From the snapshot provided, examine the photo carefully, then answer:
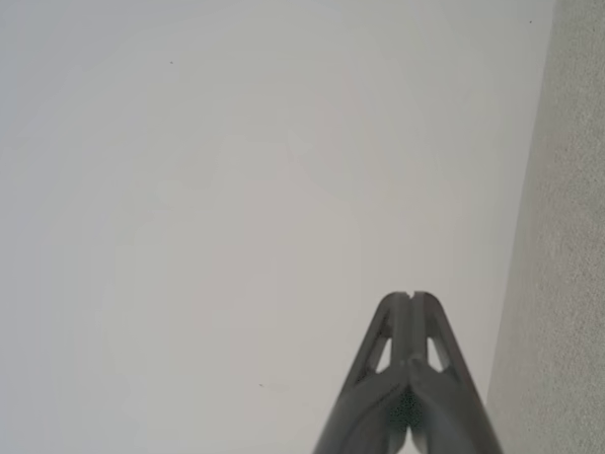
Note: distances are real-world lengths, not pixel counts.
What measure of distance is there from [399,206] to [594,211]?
0.395m

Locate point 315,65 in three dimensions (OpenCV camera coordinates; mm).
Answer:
(15, -180, 561)

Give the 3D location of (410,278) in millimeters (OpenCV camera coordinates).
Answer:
(147, 71, 668)

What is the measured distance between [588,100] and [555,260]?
0.101m

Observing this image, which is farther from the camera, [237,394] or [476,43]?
[237,394]

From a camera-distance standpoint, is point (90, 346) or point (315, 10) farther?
point (90, 346)

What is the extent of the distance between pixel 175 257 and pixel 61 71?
0.241 meters

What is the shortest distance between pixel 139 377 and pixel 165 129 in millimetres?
357

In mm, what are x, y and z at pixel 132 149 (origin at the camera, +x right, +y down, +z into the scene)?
(-187, -87, 607)

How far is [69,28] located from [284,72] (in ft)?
0.710

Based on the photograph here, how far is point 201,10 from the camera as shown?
1.778 ft

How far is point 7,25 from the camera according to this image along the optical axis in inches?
21.77

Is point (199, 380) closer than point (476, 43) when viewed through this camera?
No

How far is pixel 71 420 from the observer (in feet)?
2.571

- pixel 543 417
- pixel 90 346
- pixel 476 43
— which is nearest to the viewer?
pixel 543 417

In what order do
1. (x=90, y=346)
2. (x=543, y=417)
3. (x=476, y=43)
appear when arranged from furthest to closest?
(x=90, y=346) > (x=476, y=43) > (x=543, y=417)

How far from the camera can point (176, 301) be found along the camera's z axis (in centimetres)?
69.1

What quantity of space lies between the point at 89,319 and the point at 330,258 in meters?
0.319

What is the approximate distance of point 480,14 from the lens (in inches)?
20.64

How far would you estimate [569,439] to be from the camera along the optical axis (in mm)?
262

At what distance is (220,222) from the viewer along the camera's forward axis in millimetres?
643

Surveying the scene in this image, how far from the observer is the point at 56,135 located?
603mm

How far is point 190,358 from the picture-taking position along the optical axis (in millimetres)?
731
